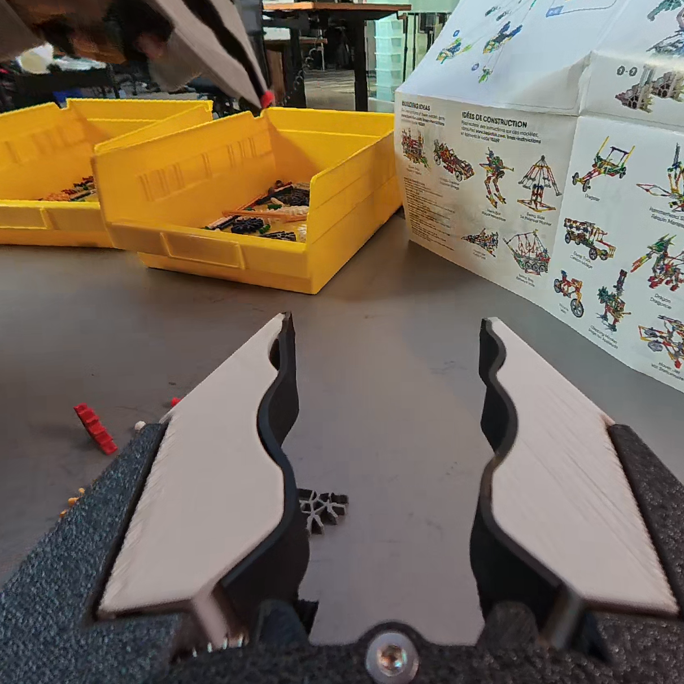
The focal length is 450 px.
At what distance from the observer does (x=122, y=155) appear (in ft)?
1.456

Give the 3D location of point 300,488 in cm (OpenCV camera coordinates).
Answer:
(-2.0, 7.6, 23.1)

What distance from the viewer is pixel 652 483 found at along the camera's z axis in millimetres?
72

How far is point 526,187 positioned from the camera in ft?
1.114

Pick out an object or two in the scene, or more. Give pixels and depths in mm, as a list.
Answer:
- red rod (266, 97): 341 mm
- small grey snowflake connector (321, 509): 219 mm
- large instruction sheet (671, 155): 244 mm
- grey table (25, 342): 376 mm

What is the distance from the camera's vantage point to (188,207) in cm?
52.3

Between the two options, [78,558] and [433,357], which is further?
[433,357]

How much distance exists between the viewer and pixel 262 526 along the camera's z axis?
2.81 inches

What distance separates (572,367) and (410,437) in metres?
0.134

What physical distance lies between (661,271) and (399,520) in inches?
8.65

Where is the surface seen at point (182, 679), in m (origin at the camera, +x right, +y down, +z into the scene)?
(-0.017, 0.037, 0.050)

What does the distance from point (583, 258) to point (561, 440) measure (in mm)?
277

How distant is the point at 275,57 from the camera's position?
4058mm

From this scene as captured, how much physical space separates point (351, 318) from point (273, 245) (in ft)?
0.279

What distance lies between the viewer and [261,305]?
40.3 centimetres

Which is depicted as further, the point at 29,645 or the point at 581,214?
the point at 581,214

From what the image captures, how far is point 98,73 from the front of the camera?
91.68 inches
